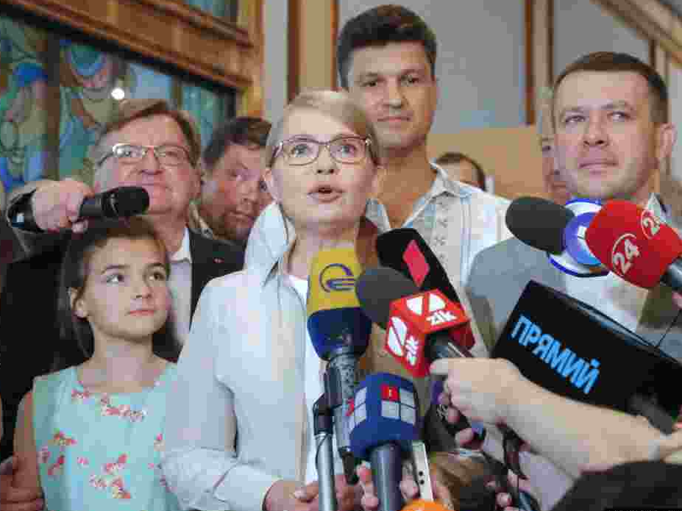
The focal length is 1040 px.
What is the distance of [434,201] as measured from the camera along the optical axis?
231 cm

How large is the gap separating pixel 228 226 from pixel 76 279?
0.64m

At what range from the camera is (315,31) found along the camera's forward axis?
180 inches

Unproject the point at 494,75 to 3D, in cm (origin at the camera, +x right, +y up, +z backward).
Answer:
(92, 108, -627)

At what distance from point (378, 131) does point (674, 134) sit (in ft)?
2.14

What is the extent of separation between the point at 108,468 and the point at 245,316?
45cm

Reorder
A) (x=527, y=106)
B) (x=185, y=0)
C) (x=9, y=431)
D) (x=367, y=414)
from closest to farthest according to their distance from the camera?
(x=367, y=414)
(x=9, y=431)
(x=185, y=0)
(x=527, y=106)

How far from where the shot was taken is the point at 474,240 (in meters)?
2.23

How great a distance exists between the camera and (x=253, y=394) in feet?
5.75

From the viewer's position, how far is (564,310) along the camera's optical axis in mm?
1200

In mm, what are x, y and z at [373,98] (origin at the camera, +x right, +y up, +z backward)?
(74, 359, -2379)

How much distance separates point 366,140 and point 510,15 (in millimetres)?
4872

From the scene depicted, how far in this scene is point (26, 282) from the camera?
89.7 inches

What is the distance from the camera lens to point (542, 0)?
6.83 metres

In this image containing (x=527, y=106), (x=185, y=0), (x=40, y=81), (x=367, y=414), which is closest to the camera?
(x=367, y=414)

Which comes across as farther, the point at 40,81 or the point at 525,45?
the point at 525,45

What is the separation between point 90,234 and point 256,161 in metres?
0.68

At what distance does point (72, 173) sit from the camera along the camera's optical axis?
3318 mm

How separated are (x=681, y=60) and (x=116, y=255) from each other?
7733 mm

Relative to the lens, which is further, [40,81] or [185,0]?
[185,0]

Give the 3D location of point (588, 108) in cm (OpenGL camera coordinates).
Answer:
(47, 28, -198)

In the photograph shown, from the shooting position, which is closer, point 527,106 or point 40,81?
point 40,81

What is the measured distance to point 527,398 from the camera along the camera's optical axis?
3.71 ft
